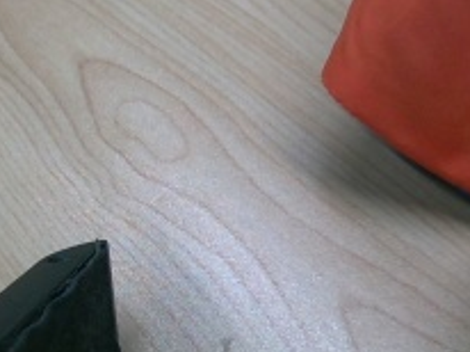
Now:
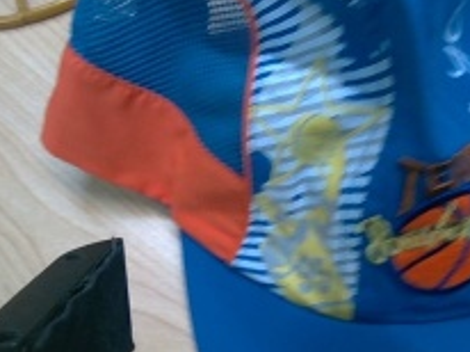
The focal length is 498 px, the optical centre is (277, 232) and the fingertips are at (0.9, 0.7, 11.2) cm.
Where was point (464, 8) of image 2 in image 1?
out of view
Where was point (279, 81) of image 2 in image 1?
out of view
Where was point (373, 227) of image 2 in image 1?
out of view
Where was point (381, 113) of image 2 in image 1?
out of view
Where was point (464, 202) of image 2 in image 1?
out of view
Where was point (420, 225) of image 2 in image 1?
out of view
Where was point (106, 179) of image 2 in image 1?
[418, 165]
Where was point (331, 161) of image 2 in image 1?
out of view
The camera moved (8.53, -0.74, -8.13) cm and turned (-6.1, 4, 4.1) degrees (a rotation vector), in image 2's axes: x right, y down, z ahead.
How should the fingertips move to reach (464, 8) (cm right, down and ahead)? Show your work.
Same point in image 1: out of view, so can't triangulate
Estimated depth ~ 14.8 cm
Right of the camera = (x - centre x) * depth / focal length = (464 - 277) * 14.8 / 498 = 5.6 cm
Down from the camera = (y - centre y) * depth / focal length = (8 - 232) * 14.8 / 498 = -6.7 cm
From the fingertips = (right, down, depth) - fingertips = (5.6, -6.7, 14.8) - (0.9, 0.7, 11.2) = (4.7, -7.4, 3.6) cm
Would closing now pinch that exact spot? no
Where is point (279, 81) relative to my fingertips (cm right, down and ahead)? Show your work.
Same point in image 1: out of view, so can't triangulate
Estimated depth ~ 13.5 cm
Right of the camera = (x - centre x) * depth / focal length = (279 - 277) * 13.5 / 498 = 0.1 cm
Down from the camera = (y - centre y) * depth / focal length = (81 - 232) * 13.5 / 498 = -4.1 cm
From the fingertips = (right, down, depth) - fingertips = (0.1, -4.1, 13.5) - (0.9, 0.7, 11.2) = (-0.8, -4.8, 2.3) cm
Would closing now pinch that exact spot? no
